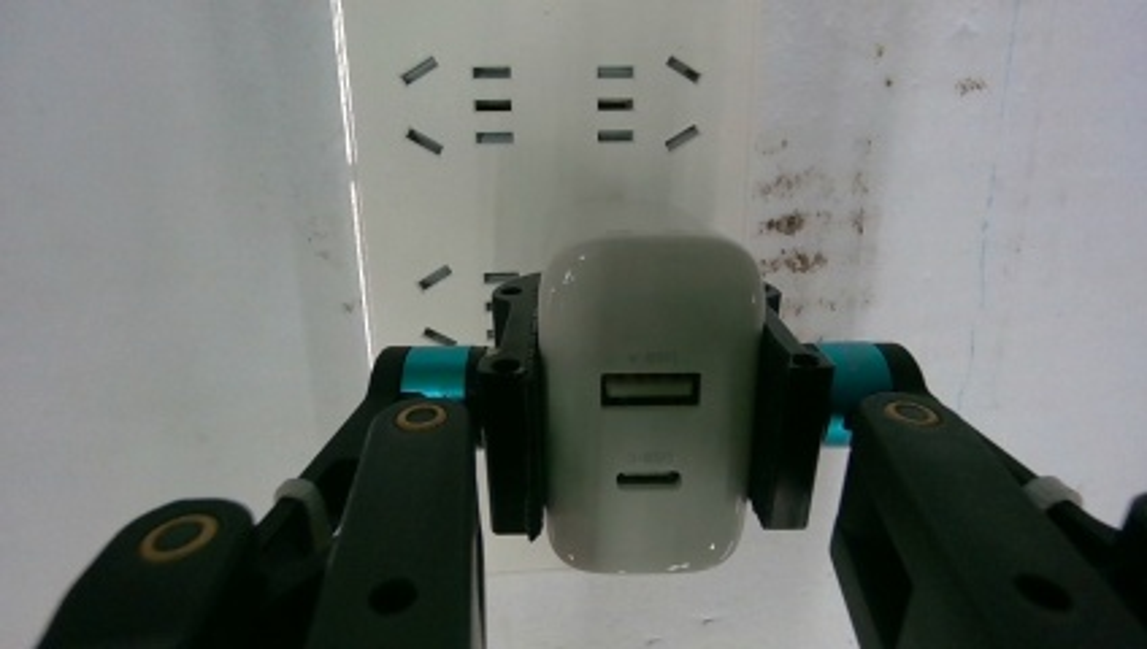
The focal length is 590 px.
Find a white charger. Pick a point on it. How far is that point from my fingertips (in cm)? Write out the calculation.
Where the fingertips would meet: at (619, 358), depth ≈ 11.2 cm
White charger: at (650, 301), depth ≈ 8.4 cm
Forward = object depth − fingertip depth = 8.4 − 11.2 = -2.8 cm
Right of the fingertips ≈ 0.2 cm
Down from the fingertips ≈ -1.0 cm
Straight-line distance = √(forward² + right² + down²) = √((-2.8)² + 0.2² + (-1.0)²) = 3.0 cm
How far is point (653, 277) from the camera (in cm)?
8.3
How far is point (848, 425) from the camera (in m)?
0.085
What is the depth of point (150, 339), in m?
0.153
